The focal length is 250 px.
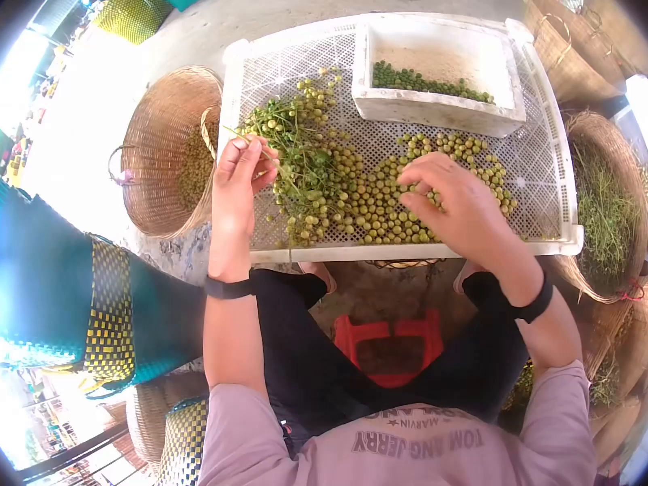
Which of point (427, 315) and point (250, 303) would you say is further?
point (427, 315)

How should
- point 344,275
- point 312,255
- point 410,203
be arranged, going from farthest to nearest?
point 344,275 > point 312,255 > point 410,203

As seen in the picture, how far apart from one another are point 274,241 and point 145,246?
133.1 centimetres

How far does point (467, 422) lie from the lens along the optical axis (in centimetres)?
20.7

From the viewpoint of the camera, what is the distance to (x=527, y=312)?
19.5 cm

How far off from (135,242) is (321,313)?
1320 millimetres

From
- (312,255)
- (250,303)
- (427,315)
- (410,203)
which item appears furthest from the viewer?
(427,315)

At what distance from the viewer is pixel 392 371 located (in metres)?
0.89

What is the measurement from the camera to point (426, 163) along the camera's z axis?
24.3cm

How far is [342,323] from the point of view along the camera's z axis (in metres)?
0.92

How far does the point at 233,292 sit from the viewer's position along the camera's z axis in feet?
1.69

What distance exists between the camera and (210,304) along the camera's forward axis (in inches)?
11.29

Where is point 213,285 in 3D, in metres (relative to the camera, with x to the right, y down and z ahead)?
(-0.136, 0.052, 0.283)

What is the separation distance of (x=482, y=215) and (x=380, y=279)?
728 millimetres

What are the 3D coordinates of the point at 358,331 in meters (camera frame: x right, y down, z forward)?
(0.119, 0.305, 0.821)

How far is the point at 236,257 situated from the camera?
0.949 feet

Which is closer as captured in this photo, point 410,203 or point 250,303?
point 410,203

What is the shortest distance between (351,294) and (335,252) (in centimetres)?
53.5

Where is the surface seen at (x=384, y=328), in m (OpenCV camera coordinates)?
(0.205, 0.292, 0.802)

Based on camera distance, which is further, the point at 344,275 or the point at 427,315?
the point at 344,275

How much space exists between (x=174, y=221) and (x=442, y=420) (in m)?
1.03

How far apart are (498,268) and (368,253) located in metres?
0.26

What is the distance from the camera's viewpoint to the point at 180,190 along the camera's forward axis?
3.255ft
